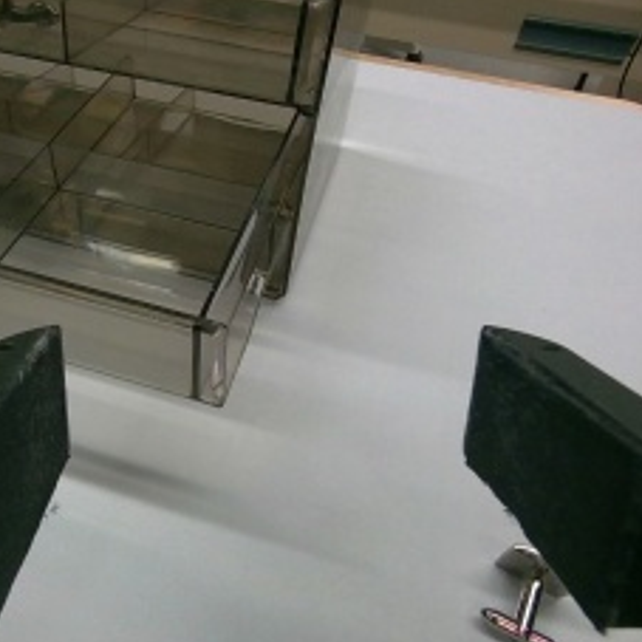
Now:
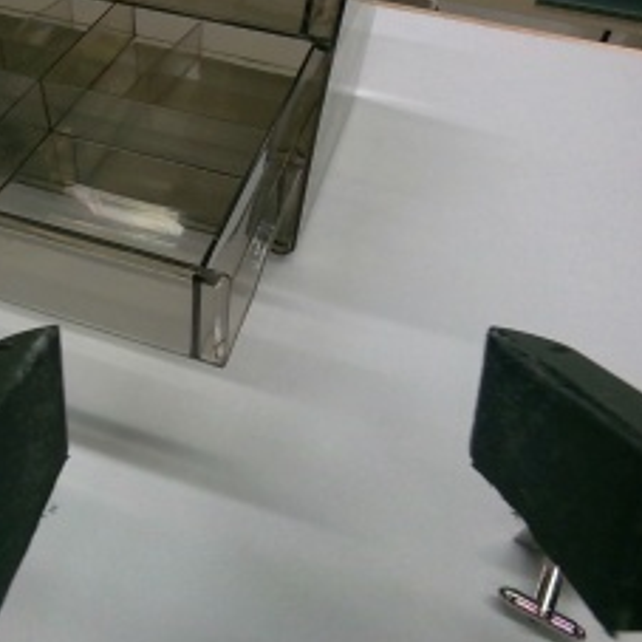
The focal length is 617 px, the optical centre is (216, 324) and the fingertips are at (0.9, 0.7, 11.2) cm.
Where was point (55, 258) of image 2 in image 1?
[65, 309]
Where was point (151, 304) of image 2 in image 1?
[154, 349]
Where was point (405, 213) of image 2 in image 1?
[390, 258]
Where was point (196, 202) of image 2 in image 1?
[195, 253]
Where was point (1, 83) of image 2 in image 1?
[13, 147]
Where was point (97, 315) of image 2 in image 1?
[103, 360]
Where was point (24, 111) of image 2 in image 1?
[35, 172]
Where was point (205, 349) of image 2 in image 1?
[204, 390]
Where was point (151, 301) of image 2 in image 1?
[154, 347]
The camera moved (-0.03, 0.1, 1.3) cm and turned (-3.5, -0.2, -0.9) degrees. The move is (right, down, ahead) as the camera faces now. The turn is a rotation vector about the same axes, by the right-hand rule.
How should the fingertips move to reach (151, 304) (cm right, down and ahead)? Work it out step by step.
In image 1: (154, 349)
Lens distortion: small
Without the rotation = (154, 349) rotated by (3.5, 0.2, 0.9) degrees = (156, 310)
Disparity in y = 310 - 304 = 6 px, too small to triangulate
Depth by eye ≈ 12.8 cm
Right of the camera = (x - centre x) · depth / focal length = (151 - 216) · 12.8 / 617 = -1.3 cm
Down from the camera = (y - centre y) · depth / focal length = (304 - 324) · 12.8 / 617 = -0.4 cm
Offset = (right, down, depth) - fingertips = (-1.3, -0.4, 12.8) - (0.9, 0.7, 11.2) = (-2.2, -1.1, 1.6) cm
If I closed now, would that point be between the fingertips? no
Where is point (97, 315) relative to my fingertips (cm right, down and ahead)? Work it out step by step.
In image 1: (103, 360)
Lens distortion: small
Without the rotation = (103, 360) rotated by (3.5, 0.2, 0.9) degrees = (105, 321)
Disparity in x = 105 - 97 = 8 px, too small to triangulate
Depth by eye ≈ 13.9 cm
Right of the camera = (x - centre x) · depth / focal length = (97 - 216) · 13.9 / 617 = -2.7 cm
Down from the camera = (y - centre y) · depth / focal length = (315 - 324) · 13.9 / 617 = -0.2 cm
Offset = (right, down, depth) - fingertips = (-2.7, -0.2, 13.9) - (0.9, 0.7, 11.2) = (-3.6, -0.9, 2.7) cm
If I closed now, would that point be between the fingertips? no
